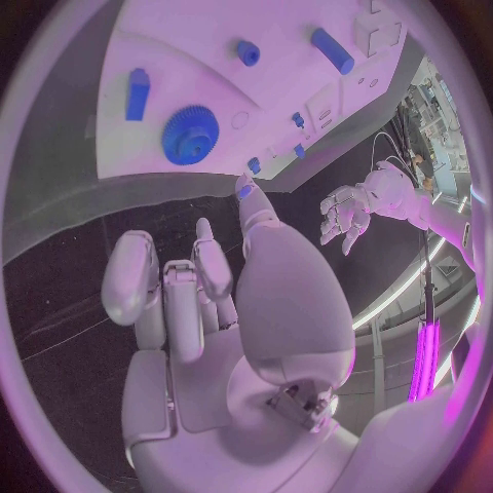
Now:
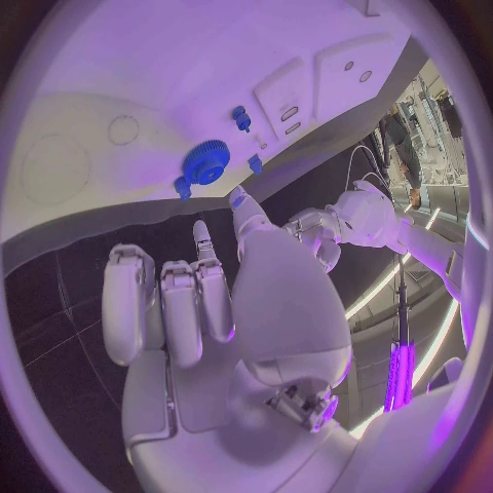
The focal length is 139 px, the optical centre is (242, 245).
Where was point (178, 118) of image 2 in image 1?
[266, 118]
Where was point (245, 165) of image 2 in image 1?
[292, 152]
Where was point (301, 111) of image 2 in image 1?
[332, 112]
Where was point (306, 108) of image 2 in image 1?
[335, 109]
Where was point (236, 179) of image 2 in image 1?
[285, 162]
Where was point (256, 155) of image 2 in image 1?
[300, 144]
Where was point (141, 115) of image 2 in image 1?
[251, 113]
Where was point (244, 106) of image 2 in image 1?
[300, 112]
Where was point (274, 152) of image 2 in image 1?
[313, 141]
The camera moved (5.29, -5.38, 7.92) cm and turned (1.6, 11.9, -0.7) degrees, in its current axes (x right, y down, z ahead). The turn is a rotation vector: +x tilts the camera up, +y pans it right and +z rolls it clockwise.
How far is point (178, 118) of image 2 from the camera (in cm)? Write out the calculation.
Same point in image 1: (266, 118)
Lens distortion: too large to triangulate
Depth by eye ≈ 8.7 cm
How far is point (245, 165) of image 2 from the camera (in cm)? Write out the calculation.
Same point in image 1: (292, 152)
Lens distortion: too large to triangulate
Depth by eye ≈ 24.7 cm
